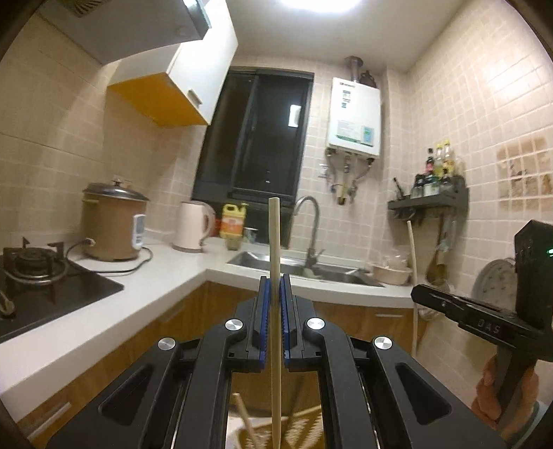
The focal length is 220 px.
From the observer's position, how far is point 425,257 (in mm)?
916

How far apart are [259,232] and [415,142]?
1.206m

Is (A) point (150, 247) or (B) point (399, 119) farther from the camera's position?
(B) point (399, 119)

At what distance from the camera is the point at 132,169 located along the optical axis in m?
0.952

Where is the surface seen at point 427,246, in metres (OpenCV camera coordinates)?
(0.778, 0.106, 0.913)

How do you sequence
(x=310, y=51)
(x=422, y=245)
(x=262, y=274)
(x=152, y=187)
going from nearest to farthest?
(x=262, y=274) < (x=422, y=245) < (x=152, y=187) < (x=310, y=51)

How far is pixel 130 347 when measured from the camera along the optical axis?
327 millimetres

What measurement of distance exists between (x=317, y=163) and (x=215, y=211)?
74.3cm

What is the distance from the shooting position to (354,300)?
29.75 inches

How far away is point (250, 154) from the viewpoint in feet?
4.715

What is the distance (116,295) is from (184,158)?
1021 mm

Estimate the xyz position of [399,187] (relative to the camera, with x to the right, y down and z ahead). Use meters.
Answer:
(0.644, -0.200, 0.993)

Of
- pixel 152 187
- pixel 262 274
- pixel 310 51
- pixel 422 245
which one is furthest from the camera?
pixel 310 51

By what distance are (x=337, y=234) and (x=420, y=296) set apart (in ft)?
3.949

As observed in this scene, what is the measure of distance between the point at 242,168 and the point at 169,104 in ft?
2.304

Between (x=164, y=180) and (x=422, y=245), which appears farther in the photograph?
(x=164, y=180)

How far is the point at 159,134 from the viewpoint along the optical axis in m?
1.105

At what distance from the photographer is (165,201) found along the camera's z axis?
3.670 ft

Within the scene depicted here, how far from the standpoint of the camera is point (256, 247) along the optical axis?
1348 mm

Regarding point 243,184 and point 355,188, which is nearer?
point 355,188

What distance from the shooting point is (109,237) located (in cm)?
53.2

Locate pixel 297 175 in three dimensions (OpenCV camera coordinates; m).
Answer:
(0.135, -0.317, 1.363)

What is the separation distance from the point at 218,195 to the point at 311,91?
1.020 meters
